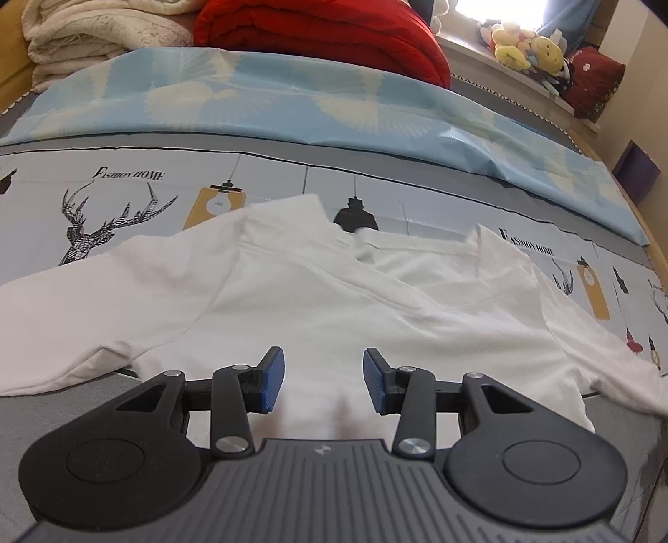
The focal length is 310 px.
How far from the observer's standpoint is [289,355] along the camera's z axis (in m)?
0.255

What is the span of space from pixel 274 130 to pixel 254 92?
0.120m

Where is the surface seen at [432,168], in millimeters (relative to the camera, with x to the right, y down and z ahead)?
(176, -187, 475)

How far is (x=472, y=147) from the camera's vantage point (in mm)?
487

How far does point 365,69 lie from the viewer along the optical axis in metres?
0.515

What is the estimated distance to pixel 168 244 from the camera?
294mm

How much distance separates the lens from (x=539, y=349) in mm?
302

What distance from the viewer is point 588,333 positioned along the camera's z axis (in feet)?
1.086

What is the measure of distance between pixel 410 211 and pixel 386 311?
0.163 metres

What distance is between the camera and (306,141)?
0.446m

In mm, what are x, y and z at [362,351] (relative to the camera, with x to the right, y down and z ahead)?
(32, 63, 269)

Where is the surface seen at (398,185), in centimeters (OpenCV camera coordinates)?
(10.4, -13.7, 42.4)

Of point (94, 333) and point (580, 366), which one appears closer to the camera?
point (94, 333)

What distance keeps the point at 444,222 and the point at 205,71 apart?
1.733ft

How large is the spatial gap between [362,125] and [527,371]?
0.439m

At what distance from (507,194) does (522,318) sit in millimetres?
273

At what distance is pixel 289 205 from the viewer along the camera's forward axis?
1.177 ft

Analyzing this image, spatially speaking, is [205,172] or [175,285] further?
[205,172]

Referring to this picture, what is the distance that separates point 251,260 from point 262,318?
0.220 ft

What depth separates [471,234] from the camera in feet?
1.292

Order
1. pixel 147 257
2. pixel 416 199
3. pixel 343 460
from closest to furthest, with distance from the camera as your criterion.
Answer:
pixel 343 460 < pixel 147 257 < pixel 416 199

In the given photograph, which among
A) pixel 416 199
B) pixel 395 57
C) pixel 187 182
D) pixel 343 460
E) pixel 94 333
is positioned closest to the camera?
pixel 343 460

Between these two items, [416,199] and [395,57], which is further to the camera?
[395,57]
